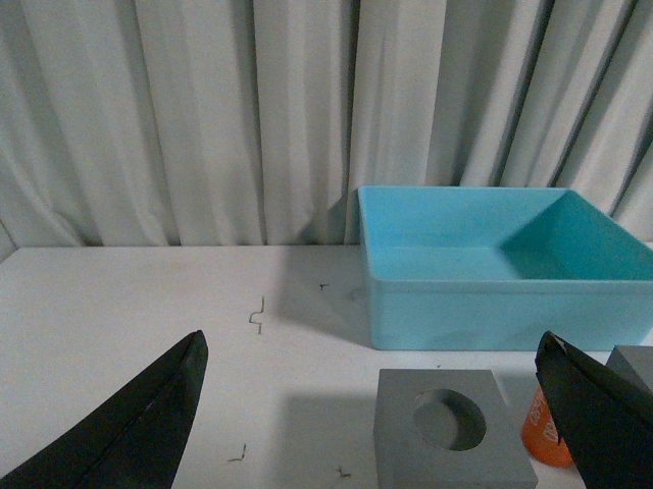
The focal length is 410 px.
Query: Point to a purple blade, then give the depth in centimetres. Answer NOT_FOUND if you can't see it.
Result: NOT_FOUND
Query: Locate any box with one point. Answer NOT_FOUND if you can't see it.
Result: (500, 267)
